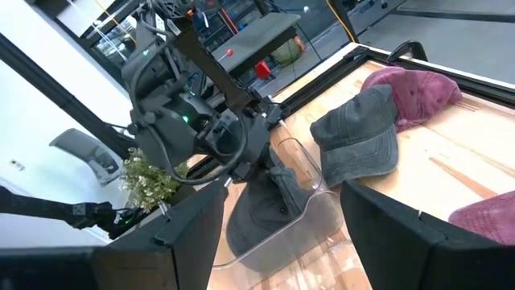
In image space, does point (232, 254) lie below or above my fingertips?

below

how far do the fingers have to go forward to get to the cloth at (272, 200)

9.9 in

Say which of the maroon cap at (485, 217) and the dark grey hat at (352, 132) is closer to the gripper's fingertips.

the maroon cap

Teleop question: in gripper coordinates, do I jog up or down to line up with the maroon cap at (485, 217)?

down

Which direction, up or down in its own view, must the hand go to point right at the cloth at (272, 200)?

down

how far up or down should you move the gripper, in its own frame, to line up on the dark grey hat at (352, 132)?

down 3.5 in

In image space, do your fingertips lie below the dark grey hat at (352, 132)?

yes

